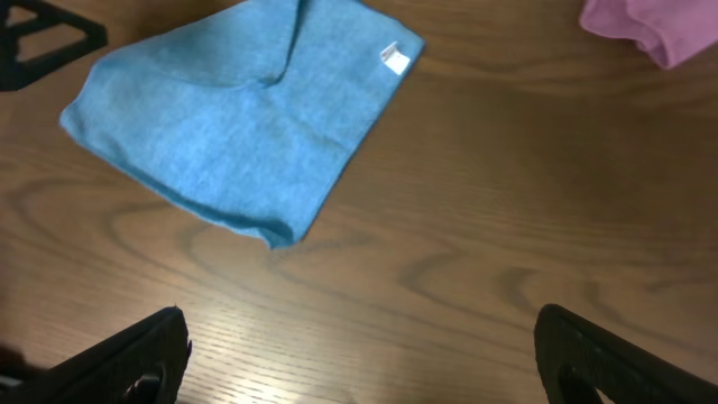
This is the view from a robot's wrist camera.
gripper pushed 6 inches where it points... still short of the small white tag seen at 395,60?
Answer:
yes
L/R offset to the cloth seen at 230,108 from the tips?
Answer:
left 0.138 metres
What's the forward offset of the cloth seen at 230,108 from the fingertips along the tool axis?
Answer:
0.328 metres
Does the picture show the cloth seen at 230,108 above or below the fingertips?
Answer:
above
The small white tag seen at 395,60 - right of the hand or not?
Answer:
yes
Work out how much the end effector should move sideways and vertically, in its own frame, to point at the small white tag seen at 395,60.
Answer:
right 0.040 metres; up 0.047 metres
